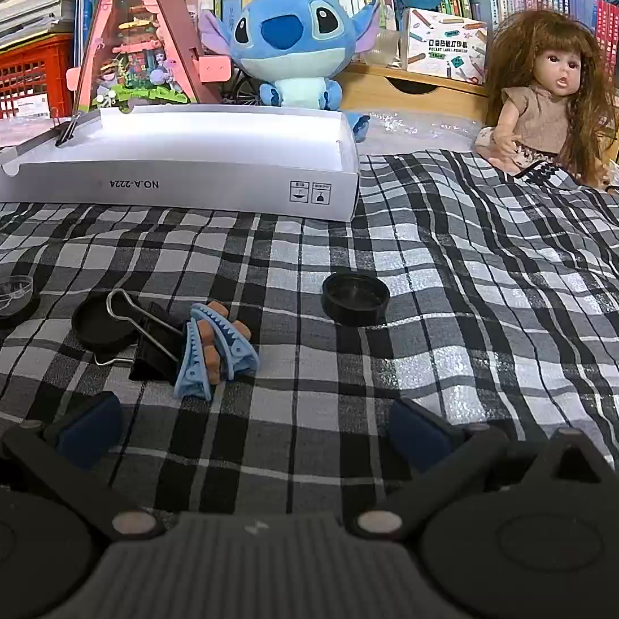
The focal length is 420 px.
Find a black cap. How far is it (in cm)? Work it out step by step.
Pixel: (354, 290)
Edges: (321, 295), (388, 303)
Size in pixels = sqrt((388 - 321)^2 + (303 - 295)^2) = 67 px
Actual size ≈ 3.4 cm
Depth = focal length * actual size / size in pixels = 420 * 3.4 / 67 = 21.3 cm
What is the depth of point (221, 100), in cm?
51.3
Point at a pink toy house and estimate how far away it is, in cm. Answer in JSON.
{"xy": [145, 36], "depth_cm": 42.5}
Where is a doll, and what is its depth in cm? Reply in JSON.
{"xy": [543, 92], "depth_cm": 38.4}
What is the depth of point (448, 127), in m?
0.500
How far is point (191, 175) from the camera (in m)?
0.269
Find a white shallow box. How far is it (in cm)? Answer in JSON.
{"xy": [173, 181], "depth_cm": 27.3}
